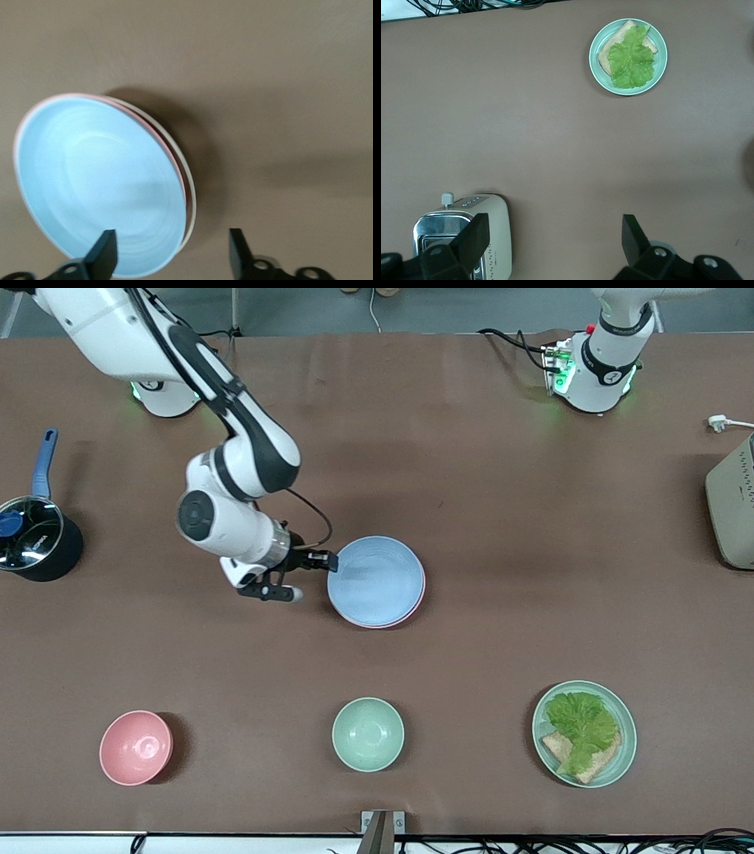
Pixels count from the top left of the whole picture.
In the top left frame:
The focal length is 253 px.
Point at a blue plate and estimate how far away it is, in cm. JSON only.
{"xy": [97, 185], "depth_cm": 26.9}
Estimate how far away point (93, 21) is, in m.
0.240
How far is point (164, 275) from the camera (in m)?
0.306
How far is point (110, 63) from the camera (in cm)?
24.7
